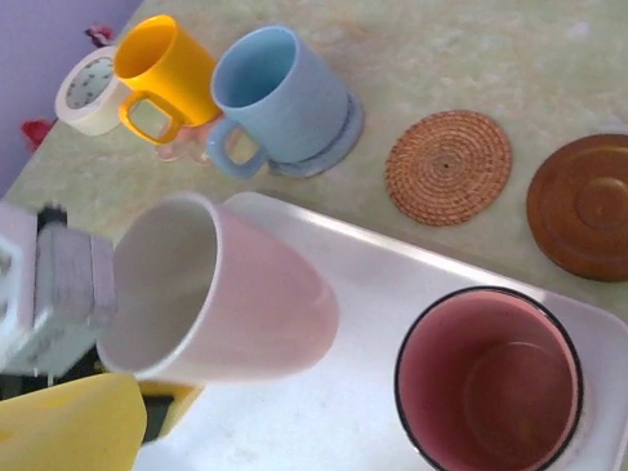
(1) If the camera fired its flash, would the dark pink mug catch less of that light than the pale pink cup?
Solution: Yes
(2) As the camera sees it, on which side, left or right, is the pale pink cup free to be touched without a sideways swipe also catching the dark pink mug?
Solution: Left
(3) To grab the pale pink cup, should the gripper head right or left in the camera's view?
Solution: Left
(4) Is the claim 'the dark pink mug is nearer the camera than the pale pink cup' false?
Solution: Yes
